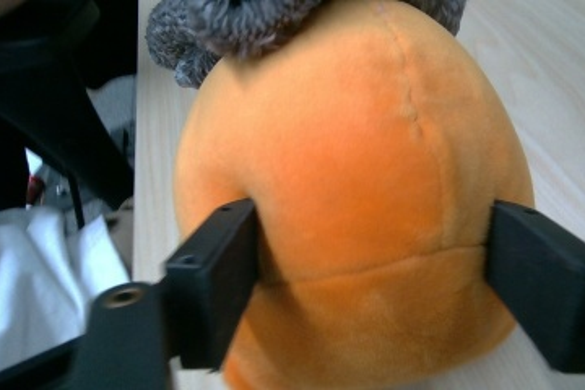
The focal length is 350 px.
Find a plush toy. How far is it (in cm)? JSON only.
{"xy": [348, 127], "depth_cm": 7.8}
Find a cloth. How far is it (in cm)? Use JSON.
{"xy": [54, 268], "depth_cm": 27.8}
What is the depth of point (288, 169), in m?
0.081
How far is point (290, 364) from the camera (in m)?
0.091
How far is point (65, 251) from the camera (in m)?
0.298
